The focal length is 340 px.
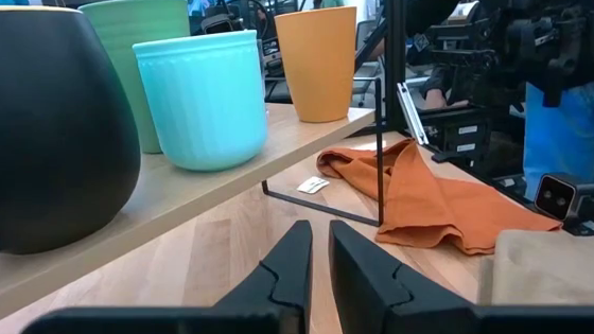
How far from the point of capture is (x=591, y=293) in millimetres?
283

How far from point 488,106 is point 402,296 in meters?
0.92

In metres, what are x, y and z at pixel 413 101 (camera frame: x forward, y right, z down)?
(0.770, 0.257, -0.145)

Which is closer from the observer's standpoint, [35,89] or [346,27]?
[35,89]

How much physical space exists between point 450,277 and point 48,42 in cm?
36.0

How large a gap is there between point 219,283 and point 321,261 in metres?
0.12

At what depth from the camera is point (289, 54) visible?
33.3 cm

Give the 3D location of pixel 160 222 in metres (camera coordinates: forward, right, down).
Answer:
(0.199, -0.080, 0.032)

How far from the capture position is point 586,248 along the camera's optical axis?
1.082ft

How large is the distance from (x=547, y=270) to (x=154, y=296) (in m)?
0.38

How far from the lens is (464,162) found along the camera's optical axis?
0.61 meters

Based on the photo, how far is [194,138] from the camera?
234 mm

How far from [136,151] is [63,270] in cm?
7.1

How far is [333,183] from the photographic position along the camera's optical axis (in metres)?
0.57

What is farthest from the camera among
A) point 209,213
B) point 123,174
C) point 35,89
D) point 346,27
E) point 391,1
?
point 391,1

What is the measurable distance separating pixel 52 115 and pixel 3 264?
0.275ft

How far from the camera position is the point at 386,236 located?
41.3cm

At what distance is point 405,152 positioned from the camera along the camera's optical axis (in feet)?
1.81

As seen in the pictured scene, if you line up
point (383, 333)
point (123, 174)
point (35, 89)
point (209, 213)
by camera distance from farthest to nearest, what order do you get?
1. point (209, 213)
2. point (123, 174)
3. point (35, 89)
4. point (383, 333)

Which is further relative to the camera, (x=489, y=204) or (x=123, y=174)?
(x=489, y=204)

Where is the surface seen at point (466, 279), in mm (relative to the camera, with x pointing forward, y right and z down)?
(333, 165, 110)

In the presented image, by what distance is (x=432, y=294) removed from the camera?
0.06 metres

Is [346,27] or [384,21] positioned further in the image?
[384,21]
